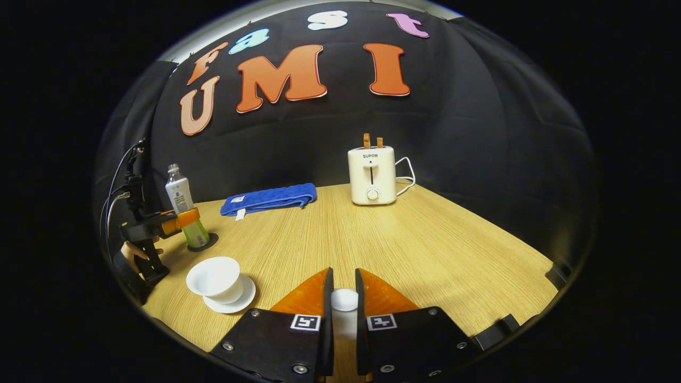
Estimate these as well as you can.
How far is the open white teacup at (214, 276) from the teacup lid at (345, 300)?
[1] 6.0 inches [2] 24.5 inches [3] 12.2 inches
1
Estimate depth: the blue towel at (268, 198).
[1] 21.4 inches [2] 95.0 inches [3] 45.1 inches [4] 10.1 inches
1
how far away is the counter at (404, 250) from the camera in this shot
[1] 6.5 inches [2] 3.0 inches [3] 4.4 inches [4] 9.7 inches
4
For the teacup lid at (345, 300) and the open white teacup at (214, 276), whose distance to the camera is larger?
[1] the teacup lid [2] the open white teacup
2
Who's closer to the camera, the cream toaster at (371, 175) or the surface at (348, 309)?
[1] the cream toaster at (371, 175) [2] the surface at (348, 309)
2
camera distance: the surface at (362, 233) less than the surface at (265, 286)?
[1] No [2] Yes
1
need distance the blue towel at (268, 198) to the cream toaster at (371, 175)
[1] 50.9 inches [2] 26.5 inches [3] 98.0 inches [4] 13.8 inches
4
